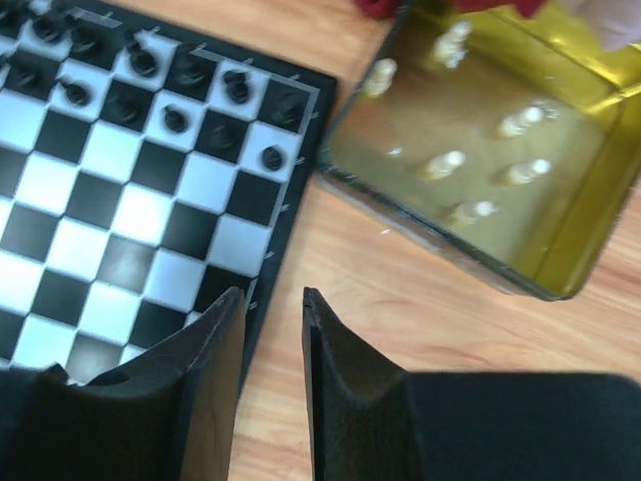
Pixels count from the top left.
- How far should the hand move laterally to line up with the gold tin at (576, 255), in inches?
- Right by 7.1 inches
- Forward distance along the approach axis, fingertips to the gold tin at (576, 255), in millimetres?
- About 86 millimetres
